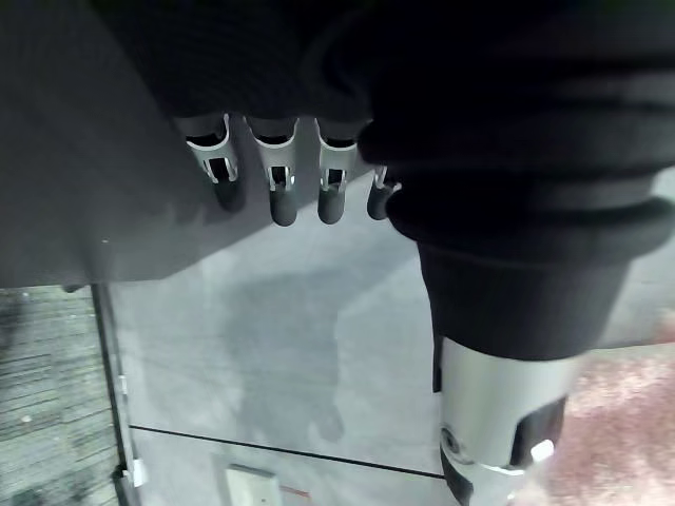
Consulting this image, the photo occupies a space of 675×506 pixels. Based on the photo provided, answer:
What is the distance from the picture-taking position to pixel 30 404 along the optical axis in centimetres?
46.7

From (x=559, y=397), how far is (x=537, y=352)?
2.3cm

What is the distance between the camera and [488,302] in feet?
0.23

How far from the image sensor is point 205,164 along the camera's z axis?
12.8cm

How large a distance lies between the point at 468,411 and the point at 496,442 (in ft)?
0.04

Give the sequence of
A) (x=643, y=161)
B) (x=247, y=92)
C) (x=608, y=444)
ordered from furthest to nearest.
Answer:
(x=608, y=444) → (x=247, y=92) → (x=643, y=161)

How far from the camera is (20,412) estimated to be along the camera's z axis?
0.46 m

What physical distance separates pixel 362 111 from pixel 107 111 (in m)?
0.09

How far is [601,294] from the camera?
0.06m

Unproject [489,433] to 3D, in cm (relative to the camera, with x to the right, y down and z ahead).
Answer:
(4.2, 4.9, 9.2)

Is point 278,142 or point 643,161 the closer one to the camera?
point 643,161

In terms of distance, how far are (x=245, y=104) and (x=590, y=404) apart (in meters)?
0.26

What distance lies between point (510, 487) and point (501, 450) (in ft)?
0.08

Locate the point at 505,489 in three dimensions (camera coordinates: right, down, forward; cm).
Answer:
(5.4, 7.6, 10.6)

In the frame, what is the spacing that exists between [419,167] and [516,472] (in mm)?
100

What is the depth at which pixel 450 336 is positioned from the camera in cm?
8.4

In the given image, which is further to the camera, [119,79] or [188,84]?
[119,79]

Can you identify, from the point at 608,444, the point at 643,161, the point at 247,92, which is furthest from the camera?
the point at 608,444

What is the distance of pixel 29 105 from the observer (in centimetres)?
10.2

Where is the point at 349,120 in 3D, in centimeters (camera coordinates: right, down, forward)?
(0.1, -3.5, 7.8)

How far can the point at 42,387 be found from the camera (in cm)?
48.2

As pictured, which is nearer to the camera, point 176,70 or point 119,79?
point 176,70

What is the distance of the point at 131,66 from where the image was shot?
0.318 ft
